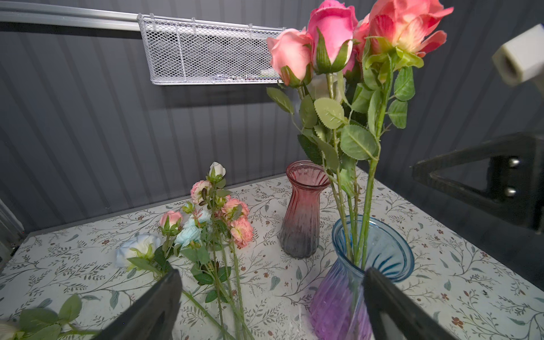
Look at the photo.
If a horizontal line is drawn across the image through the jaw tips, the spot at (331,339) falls below it.
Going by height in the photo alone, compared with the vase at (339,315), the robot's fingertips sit higher.
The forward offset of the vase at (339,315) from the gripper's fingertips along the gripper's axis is 4.1in.
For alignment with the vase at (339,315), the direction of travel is right.
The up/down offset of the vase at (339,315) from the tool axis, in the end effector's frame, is 8.9in down.
